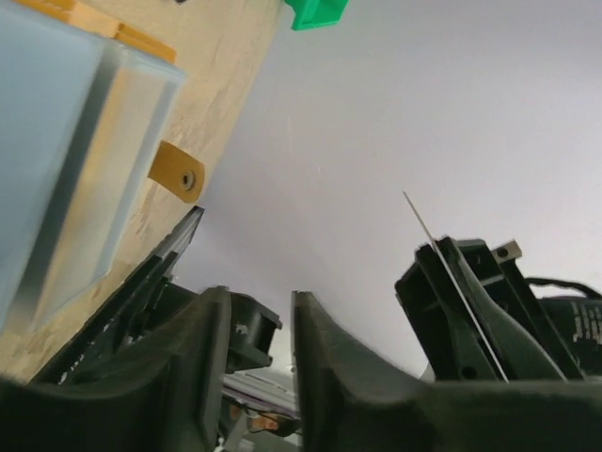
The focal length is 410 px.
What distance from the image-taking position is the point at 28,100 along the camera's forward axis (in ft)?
0.255

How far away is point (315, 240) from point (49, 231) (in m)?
0.658

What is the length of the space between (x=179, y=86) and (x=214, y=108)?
24.9 cm

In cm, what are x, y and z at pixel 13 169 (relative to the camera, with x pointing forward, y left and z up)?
(8.3, 6.2, 1.2)

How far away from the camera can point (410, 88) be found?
0.697 metres

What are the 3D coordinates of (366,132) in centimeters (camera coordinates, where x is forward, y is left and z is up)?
(71.4, -11.3, 16.3)

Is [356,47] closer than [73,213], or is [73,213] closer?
[73,213]

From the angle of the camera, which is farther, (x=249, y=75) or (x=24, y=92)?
(x=249, y=75)

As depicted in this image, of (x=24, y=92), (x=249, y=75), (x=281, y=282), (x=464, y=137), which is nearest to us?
(x=24, y=92)

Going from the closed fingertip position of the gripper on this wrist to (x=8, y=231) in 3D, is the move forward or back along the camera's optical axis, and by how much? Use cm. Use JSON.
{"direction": "back", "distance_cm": 5.4}

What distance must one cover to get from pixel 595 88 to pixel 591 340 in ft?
1.971

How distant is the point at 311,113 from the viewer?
704 millimetres

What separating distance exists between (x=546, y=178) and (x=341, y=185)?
0.366 metres

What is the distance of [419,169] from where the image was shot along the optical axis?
733 millimetres

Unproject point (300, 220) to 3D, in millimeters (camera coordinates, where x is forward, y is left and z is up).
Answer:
(753, 2, 9)

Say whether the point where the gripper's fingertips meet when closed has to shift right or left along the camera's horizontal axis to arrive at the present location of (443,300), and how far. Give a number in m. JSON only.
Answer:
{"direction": "right", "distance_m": 0.083}

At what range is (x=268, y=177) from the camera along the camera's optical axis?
731mm

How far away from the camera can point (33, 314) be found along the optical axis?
12.1 centimetres

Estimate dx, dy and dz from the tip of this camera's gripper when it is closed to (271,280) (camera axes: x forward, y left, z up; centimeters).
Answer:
(63.4, 4.2, -7.9)

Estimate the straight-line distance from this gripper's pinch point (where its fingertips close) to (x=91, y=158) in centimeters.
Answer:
7.2

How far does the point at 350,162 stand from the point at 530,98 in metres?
0.321

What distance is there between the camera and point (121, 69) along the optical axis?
10.6 cm

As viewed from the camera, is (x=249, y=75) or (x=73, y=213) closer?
(x=73, y=213)

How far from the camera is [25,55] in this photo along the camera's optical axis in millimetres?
71

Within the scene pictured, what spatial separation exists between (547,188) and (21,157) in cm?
83.3

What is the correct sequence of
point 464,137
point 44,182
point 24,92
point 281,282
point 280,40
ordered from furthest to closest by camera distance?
1. point 281,282
2. point 464,137
3. point 280,40
4. point 44,182
5. point 24,92

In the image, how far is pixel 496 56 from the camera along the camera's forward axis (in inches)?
27.09
